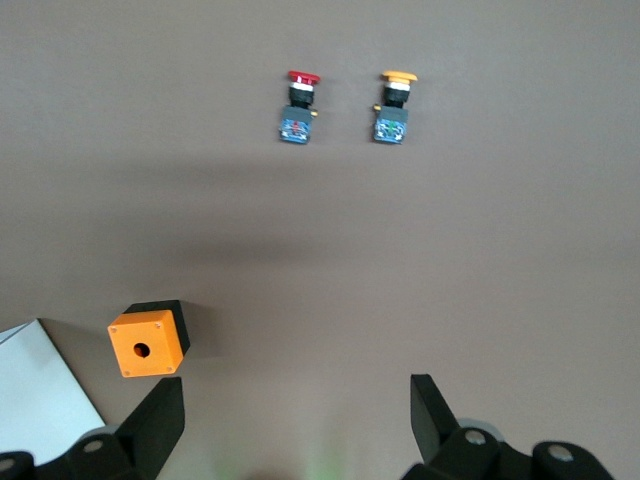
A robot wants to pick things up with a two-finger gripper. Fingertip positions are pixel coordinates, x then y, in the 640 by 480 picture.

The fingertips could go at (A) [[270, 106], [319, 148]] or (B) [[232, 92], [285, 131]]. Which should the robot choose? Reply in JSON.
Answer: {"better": "A", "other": "finger_hits_object"}

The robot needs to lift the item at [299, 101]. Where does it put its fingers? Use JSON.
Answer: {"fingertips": [[277, 103], [326, 113]]}

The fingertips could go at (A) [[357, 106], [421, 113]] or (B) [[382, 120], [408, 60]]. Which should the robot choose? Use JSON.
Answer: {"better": "A", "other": "finger_hits_object"}

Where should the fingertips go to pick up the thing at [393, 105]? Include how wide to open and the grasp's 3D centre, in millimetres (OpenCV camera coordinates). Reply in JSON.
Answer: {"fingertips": [[365, 104], [413, 112]], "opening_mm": 58, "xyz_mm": [80, -158, 456]}

